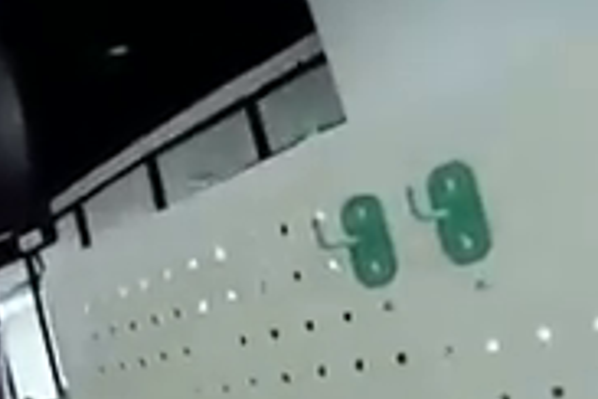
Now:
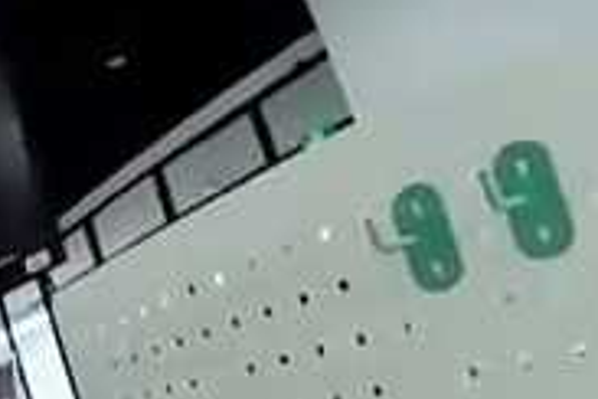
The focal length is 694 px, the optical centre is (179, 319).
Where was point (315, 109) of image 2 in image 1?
[310, 108]
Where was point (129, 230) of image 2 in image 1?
[117, 216]
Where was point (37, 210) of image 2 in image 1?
[31, 192]
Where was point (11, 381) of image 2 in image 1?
out of view
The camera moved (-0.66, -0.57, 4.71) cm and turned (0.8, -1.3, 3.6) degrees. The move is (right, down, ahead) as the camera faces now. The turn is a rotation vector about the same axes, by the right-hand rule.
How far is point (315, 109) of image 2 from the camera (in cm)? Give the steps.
Same point in image 1: (310, 108)
Lens distortion: too large to triangulate
Depth by eye: about 376.2 cm
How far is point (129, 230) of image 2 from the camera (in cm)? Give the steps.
Same point in image 1: (117, 216)
Lens distortion: small
Without the rotation = (117, 216) rotated by (-0.8, 1.3, -3.6) degrees = (127, 230)
Disparity in x = 127 - 129 = -2 px, too small to triangulate
Depth by eye: about 508.5 cm
